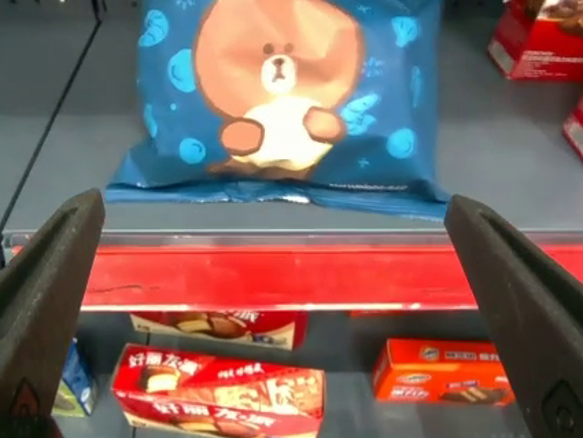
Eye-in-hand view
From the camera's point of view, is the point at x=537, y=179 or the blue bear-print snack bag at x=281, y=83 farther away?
point at x=537, y=179
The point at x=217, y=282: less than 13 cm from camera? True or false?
false
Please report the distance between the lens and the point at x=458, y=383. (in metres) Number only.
0.520
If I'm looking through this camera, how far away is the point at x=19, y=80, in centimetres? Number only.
32.1
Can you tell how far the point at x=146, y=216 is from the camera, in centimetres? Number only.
23.6
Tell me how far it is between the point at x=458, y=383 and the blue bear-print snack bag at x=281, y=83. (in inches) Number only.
17.5
